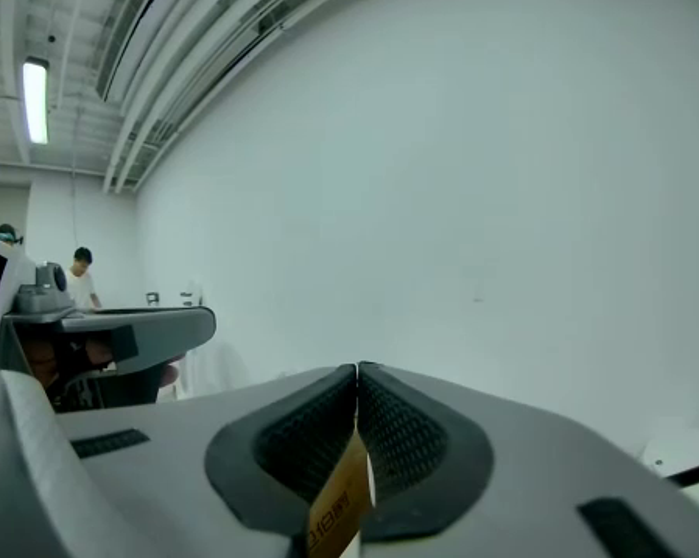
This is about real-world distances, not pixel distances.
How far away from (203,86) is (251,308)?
69.28 inches

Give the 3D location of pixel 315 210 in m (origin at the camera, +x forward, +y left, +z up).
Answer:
(0.940, 0.144, 0.281)

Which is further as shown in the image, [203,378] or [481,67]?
[203,378]

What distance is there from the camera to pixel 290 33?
37.87 inches

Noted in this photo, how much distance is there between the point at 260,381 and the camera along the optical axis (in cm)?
123.1

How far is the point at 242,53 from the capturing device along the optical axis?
109.2 cm

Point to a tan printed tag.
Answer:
(337,521)

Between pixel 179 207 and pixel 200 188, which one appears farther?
pixel 179 207

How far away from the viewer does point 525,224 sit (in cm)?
55.8

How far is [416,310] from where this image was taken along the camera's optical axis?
2.481 ft

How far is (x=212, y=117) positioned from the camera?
1421 millimetres

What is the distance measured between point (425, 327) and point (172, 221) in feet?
7.45

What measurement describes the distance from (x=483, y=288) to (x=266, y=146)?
1191mm

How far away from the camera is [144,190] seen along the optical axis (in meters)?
2.51

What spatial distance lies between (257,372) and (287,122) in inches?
52.41

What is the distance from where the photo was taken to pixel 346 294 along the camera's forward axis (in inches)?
35.16

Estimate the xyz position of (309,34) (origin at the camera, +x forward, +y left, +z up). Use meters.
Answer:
(0.890, 0.251, 1.351)

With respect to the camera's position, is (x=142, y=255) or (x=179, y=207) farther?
(x=142, y=255)
